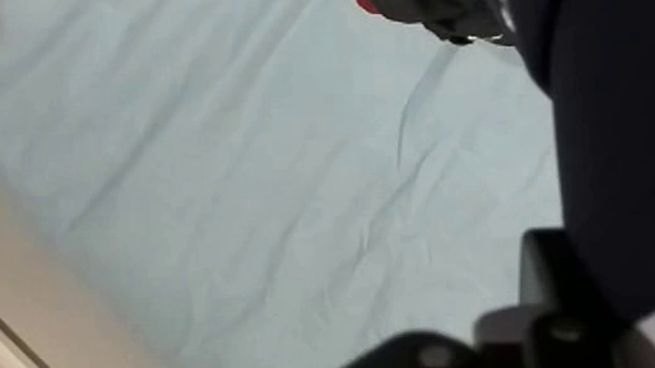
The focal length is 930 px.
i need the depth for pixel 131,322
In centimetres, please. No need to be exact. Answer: about 116 cm
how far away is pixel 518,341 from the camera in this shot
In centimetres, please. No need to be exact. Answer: about 13 cm
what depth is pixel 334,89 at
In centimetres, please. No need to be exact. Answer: about 81 cm
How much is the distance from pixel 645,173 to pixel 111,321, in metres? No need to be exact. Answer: about 1.19 m
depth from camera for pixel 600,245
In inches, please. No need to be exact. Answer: about 6 in
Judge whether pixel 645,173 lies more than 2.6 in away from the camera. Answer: yes
